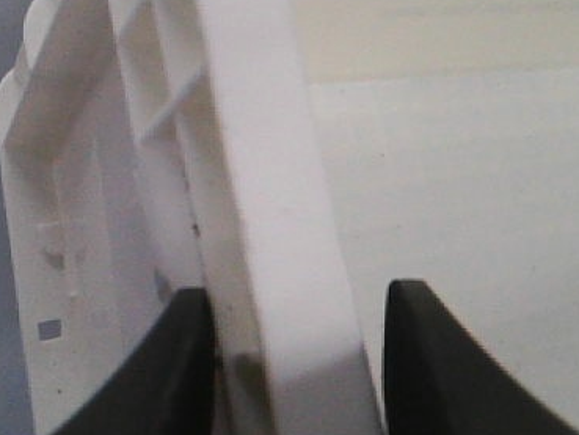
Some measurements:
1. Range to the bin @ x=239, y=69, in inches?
approx. 4.1 inches
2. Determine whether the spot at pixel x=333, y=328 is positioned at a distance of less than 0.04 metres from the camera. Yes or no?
no
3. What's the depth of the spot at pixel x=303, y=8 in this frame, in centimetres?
approx. 29.7 centimetres
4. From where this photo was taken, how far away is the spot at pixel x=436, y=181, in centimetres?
approx. 38.8 centimetres
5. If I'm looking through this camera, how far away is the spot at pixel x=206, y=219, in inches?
approx. 4.3 inches
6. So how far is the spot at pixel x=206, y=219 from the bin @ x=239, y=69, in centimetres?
approx. 2.2 centimetres
